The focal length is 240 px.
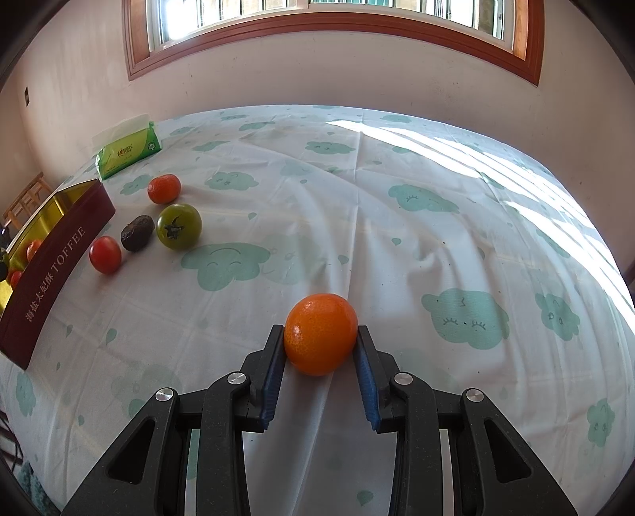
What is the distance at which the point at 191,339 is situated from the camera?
0.415ft

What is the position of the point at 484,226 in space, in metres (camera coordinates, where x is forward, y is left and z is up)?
(0.193, -0.159, 0.041)

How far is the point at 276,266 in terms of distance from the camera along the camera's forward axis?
16.2cm

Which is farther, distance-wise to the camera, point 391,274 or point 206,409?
point 391,274

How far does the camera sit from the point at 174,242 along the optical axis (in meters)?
0.16

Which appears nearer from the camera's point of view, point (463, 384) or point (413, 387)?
point (413, 387)

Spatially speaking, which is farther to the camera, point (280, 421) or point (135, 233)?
point (135, 233)

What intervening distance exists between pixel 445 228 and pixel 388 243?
60 mm

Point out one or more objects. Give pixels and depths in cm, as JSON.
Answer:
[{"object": "orange mandarin", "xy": [320, 334], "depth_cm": 10.1}]

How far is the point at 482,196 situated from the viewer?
9.01 inches

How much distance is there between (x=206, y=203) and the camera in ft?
0.70

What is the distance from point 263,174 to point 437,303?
0.21 meters

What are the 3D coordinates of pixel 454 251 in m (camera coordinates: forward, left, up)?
(0.169, -0.106, 0.014)

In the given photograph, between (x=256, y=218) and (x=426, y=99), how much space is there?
0.69 meters

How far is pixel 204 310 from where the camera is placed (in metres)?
0.14

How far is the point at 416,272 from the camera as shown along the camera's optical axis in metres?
0.16

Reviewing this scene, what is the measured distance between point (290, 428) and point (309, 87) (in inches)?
32.03

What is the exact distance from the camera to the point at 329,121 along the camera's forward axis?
377 mm
